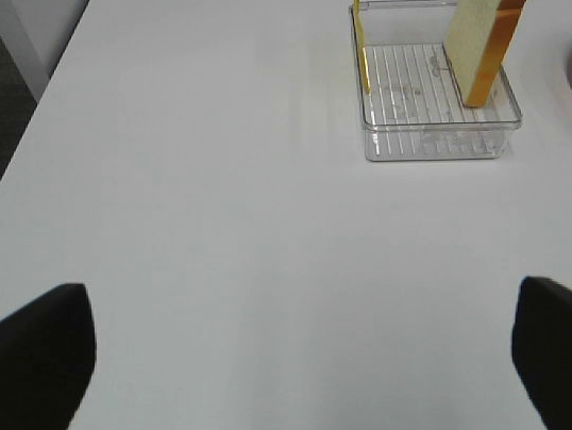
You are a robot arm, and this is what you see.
[INFO] the spot at (406, 392) depth from viewpoint: 35.1 cm.
[INFO] the spot at (402, 193) camera distance: 45.0 cm.
[INFO] the spot at (190, 123) → the spot at (402, 193) length: 21.4 cm.
